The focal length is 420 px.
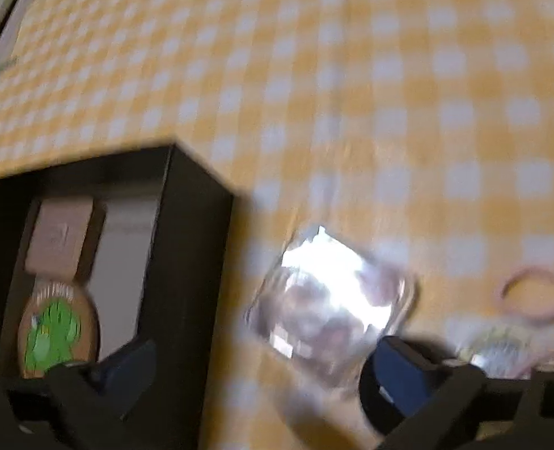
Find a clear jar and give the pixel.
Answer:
(330, 309)

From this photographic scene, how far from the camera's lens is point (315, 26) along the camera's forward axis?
28.5 centimetres

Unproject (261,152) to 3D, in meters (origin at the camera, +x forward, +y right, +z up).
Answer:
(0.272, -0.010, 0.047)

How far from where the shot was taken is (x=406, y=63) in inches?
9.55

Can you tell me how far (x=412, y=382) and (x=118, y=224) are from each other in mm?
253

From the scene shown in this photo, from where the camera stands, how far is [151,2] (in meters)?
0.393

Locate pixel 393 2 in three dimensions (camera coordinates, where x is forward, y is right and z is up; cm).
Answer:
(26.1, 8.2, 15.8)

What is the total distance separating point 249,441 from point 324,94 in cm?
21.7

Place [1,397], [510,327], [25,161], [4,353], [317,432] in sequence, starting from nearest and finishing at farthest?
[1,397] < [510,327] < [317,432] < [4,353] < [25,161]

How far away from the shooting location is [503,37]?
0.709 feet

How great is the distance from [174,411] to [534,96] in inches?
10.45

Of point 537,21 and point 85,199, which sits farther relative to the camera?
point 85,199

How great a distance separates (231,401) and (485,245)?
16.4 centimetres

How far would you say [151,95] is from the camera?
34.1cm

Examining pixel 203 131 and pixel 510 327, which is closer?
pixel 510 327

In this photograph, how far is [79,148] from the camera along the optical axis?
1.175 ft

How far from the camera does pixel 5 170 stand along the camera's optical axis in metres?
0.405

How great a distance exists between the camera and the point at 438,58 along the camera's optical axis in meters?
0.234
